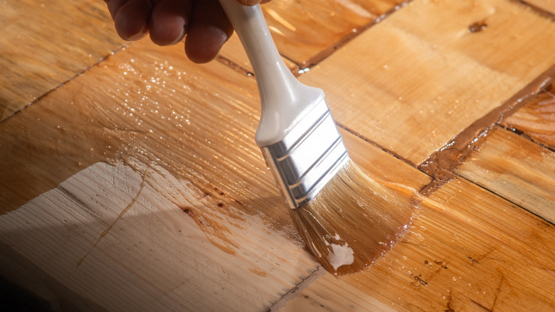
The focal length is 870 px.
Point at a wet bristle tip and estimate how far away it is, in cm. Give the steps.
Location: (353, 220)
Edge pixels: (304, 241), (411, 196)
Size in pixels = sqrt((411 - 304)^2 + (241 - 196)^2) = 116 px
Real size: about 6.3 cm
Depth = focal length * real size / size in pixels = 870 * 6.3 / 116 = 47.2 cm
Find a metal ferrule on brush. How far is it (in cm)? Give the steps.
Location: (307, 156)
Edge pixels: (284, 199), (329, 113)
Size in pixels = sqrt((329 - 284)^2 + (199 - 113)^2) = 97 px
Real size: about 5.2 cm
Depth = focal length * real size / size in pixels = 870 * 5.2 / 97 = 46.6 cm
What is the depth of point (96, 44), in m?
0.586
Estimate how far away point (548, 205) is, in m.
0.492
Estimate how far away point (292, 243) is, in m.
0.478
